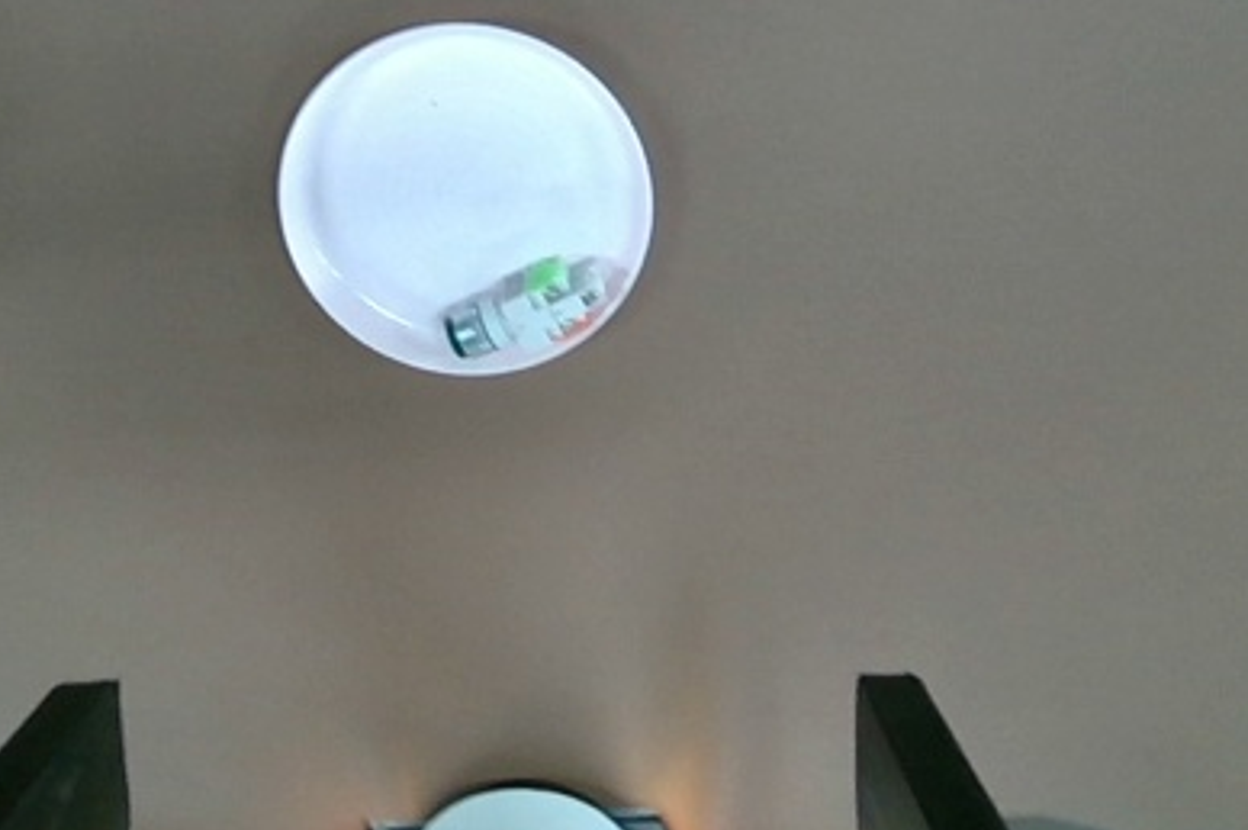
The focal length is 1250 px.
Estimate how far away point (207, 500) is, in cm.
70.1
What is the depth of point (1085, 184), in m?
0.628
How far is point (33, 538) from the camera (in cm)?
71.1
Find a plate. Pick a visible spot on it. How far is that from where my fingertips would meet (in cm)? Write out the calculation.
Where the fingertips would meet: pixel (490, 699), depth ~ 16.4 cm
Plate: pixel (461, 159), depth ~ 62.3 cm
Forward = object depth - fingertip depth = 62.3 - 16.4 = 45.9 cm
Right of the fingertips ~ -4.5 cm
Down from the fingertips ~ -10.3 cm
Straight-line distance = sqrt(forward**2 + right**2 + down**2) = sqrt(45.9**2 + (-4.5)**2 + (-10.3)**2) = 47.3 cm
